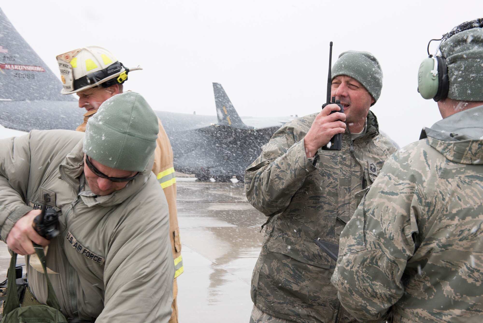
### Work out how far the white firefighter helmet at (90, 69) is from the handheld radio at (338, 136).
1.09 m.

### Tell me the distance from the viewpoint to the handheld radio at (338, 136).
1.91 m.

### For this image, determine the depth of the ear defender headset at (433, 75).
1.53 m.

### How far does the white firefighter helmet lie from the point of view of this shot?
2.36 m.

